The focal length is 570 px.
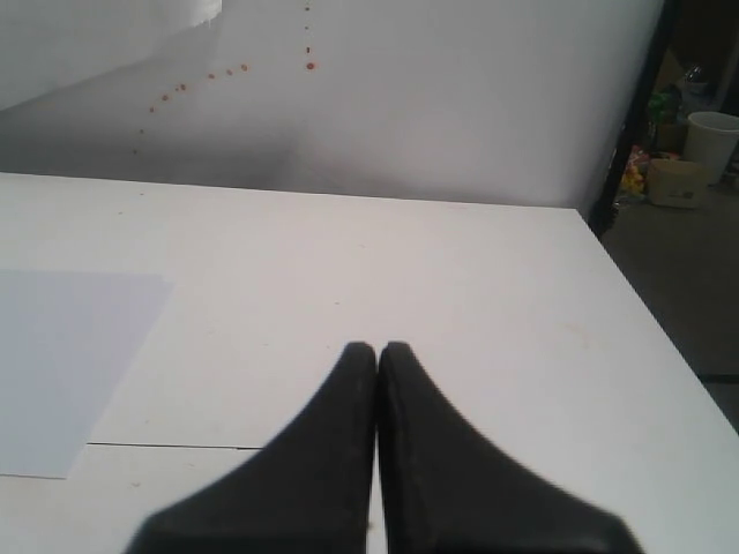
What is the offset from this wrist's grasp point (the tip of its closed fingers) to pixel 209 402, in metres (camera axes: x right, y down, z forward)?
(-0.114, 0.071, 0.282)

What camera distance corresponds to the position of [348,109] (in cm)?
72.6

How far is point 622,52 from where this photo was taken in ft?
2.247

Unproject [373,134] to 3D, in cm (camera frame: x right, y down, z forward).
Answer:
(0.6, -15.6, 74.1)

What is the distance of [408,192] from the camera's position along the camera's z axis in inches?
30.67

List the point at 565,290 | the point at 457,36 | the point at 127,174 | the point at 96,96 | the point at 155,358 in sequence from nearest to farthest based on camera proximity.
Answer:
1. the point at 155,358
2. the point at 565,290
3. the point at 457,36
4. the point at 96,96
5. the point at 127,174

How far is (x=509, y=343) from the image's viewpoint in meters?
0.486

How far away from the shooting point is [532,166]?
2.481 ft

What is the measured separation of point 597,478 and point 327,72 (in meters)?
0.535

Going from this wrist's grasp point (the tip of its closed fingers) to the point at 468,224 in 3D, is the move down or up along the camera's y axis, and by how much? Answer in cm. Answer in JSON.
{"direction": "up", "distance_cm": 6.9}

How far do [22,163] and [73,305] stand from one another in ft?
1.292

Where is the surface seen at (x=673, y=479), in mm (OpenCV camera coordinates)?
(200, 148, 377)

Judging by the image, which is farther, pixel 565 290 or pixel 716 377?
pixel 716 377

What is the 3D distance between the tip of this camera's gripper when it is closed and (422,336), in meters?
0.368

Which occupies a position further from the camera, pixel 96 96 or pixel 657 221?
pixel 657 221

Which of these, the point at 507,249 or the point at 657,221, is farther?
the point at 657,221

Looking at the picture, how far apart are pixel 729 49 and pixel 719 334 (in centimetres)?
243.5

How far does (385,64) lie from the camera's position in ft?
2.282

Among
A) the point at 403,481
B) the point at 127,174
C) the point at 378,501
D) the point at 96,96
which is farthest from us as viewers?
the point at 127,174

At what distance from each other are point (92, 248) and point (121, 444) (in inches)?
10.18

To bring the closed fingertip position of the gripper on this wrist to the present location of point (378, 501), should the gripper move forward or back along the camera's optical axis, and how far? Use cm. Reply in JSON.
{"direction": "forward", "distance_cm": 22.4}

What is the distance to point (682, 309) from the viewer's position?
1.918 metres

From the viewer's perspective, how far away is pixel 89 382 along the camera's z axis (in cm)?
40.9

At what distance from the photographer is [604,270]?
0.607 m

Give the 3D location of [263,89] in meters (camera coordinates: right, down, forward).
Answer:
(-0.132, -0.206, 0.716)

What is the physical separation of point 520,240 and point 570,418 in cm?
27.1

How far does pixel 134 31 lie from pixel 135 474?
53.5cm
